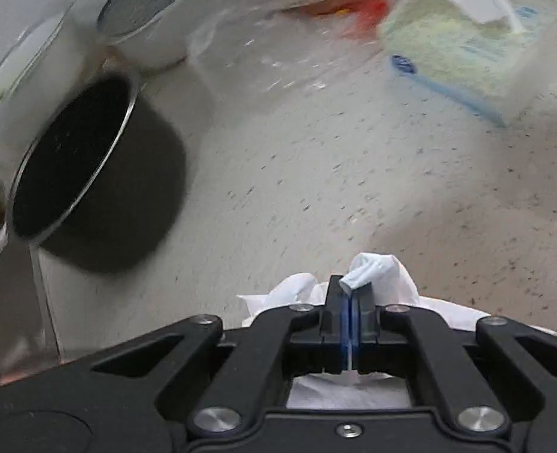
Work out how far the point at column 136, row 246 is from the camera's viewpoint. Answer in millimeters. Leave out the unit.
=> 424
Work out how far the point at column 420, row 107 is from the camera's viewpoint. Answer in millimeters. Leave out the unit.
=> 358
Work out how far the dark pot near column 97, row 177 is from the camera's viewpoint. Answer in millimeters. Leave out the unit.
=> 357
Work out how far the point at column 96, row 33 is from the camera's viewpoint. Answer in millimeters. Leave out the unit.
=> 594
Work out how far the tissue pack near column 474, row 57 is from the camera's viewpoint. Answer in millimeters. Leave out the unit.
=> 284
